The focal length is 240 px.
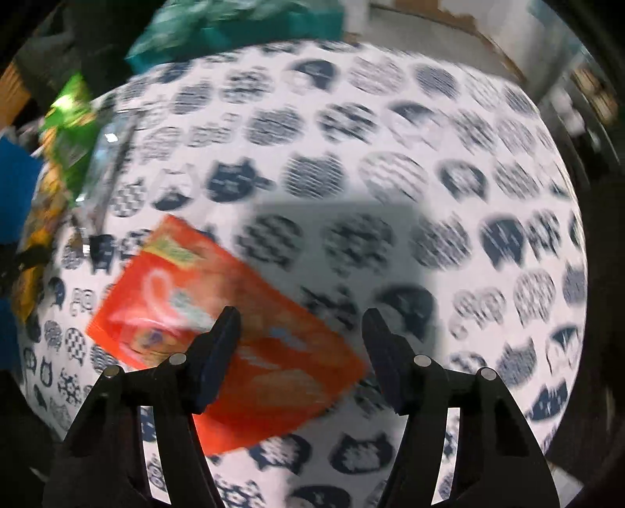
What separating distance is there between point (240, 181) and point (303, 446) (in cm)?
17.5

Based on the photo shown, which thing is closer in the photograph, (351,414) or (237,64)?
(351,414)

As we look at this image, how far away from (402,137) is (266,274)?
0.13 m

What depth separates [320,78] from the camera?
0.494 feet

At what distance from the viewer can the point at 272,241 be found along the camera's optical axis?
145mm

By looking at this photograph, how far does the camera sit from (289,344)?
0.355 ft

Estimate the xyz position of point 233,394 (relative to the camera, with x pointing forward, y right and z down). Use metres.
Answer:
(0.095, -0.032, 0.065)

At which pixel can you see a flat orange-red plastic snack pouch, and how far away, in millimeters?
(267, 326), 110 millimeters

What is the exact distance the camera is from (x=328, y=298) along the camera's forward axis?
13.5 cm

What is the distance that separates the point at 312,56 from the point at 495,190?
0.17 meters

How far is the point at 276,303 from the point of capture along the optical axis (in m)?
0.12

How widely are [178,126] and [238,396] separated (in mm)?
202

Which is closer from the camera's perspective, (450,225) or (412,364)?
(412,364)

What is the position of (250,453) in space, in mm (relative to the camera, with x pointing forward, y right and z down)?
(109, -33, 125)

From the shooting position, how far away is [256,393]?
0.10 meters

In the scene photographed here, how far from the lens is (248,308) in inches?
4.44

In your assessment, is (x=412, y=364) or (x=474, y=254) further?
(x=474, y=254)

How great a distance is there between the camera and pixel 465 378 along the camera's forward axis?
63 mm
